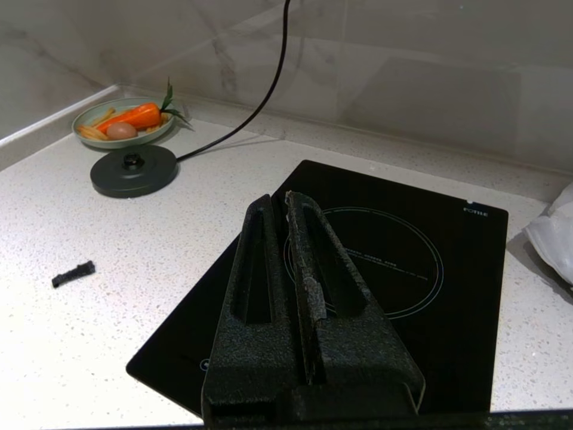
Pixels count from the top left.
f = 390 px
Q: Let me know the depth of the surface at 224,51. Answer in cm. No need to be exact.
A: ~68 centimetres
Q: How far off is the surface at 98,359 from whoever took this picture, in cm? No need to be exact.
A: ~37 centimetres
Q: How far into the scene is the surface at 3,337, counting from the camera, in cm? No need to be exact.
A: ~38 centimetres
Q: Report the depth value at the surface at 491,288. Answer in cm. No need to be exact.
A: ~45 centimetres
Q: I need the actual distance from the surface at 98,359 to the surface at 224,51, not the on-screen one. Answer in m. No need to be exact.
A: ~0.54 metres
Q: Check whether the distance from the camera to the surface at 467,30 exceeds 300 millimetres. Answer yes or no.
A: Yes
